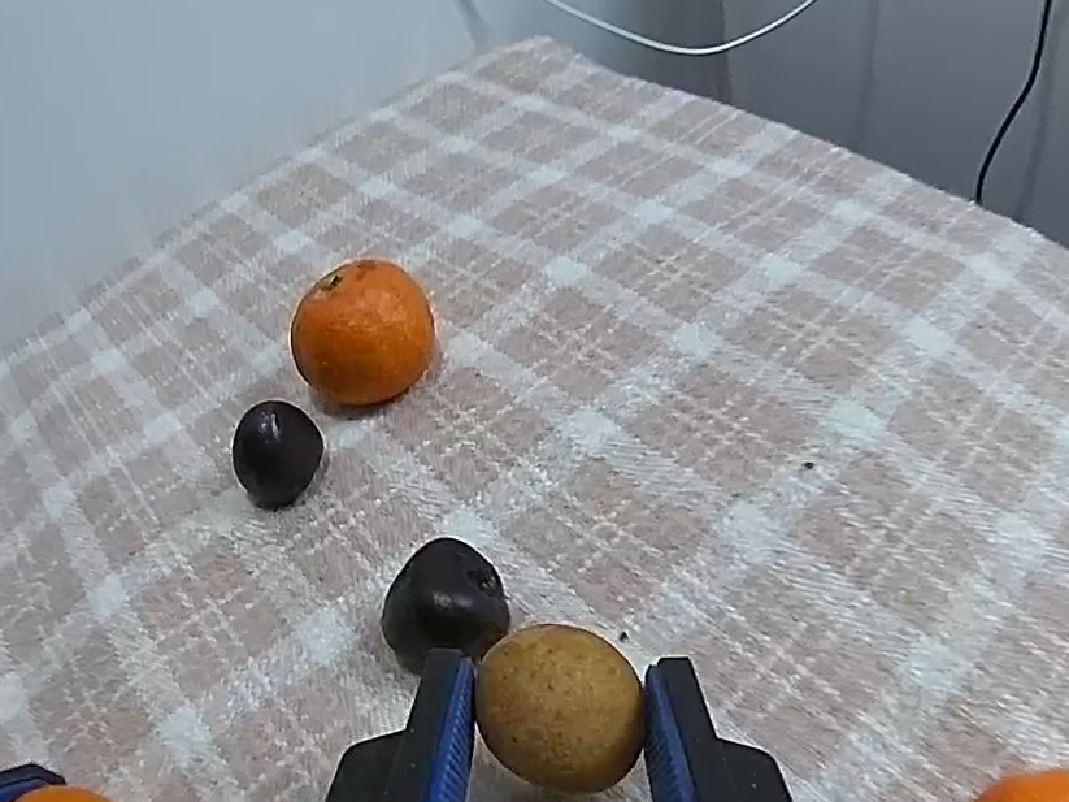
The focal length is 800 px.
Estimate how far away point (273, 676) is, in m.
0.16
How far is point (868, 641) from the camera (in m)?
0.14
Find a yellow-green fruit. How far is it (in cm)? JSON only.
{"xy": [560, 702], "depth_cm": 11.0}
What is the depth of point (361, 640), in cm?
16.5
